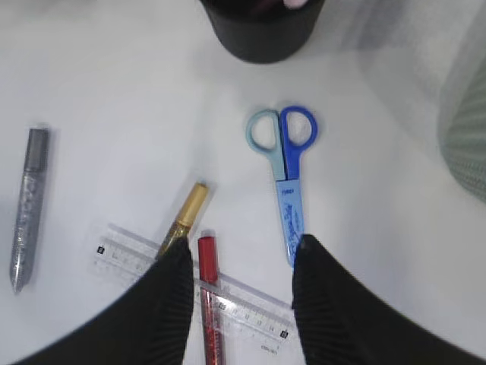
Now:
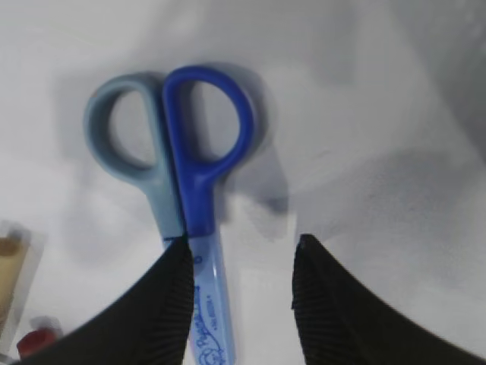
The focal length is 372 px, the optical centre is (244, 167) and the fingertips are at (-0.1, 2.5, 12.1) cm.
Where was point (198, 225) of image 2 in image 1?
[292, 174]
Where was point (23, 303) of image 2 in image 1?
[199, 220]
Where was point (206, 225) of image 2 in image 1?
[295, 174]
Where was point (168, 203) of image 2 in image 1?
[280, 164]
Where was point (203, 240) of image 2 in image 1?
[294, 181]
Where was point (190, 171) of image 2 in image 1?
[291, 148]
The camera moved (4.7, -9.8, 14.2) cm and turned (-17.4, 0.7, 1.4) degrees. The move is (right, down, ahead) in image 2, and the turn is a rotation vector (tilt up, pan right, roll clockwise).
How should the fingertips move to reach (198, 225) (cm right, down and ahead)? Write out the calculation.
Match in image 1: (292, 174)
Lens distortion: small
Without the rotation = (292, 174) rotated by (17.4, -0.7, -1.4) degrees = (288, 57)
Parallax in y = 57 - 225 = -168 px
Pixels from centre = 57 - 167 = -110 px
Depth = (focal length * move down - pixels from centre * move ahead) / parallax = (372 * (-9.8) - (-110) * 14.2) / (-168) = (-3645.6 - (-1562)) / (-168) = -2083.6 / (-168) = 12.4 cm
Right of the camera = (x - centre x) * depth / focal length = (198 - 244) * 12.4 / 372 = -1.5 cm
Down from the camera = (y - centre y) * depth / focal length = (225 - 167) * 12.4 / 372 = 1.9 cm
From the fingertips = (right, down, depth) - fingertips = (-1.5, 1.9, 12.4) - (-0.1, 2.5, 12.1) = (-1.4, -0.6, 0.3) cm
Would closing now pinch that exact spot? maybe
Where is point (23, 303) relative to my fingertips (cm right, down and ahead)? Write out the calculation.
Match in image 1: (199, 220)
Lens distortion: small
Without the rotation = (199, 220) rotated by (17.4, -0.7, -1.4) degrees = (194, 107)
Parallax in y = 107 - 303 = -196 px
Pixels from centre = 107 - 167 = -60 px
Depth = (focal length * move down - pixels from centre * move ahead) / parallax = (372 * (-9.8) - (-60) * 14.2) / (-196) = (-3645.6 - (-852)) / (-196) = -2793.6 / (-196) = 14.3 cm
Right of the camera ≈ -8.4 cm
Down from the camera ≈ 5.1 cm
From the fingertips = (right, down, depth) - fingertips = (-8.4, 5.1, 14.3) - (-0.1, 2.5, 12.1) = (-8.3, 2.6, 2.2) cm
Would closing now pinch that exact spot? no
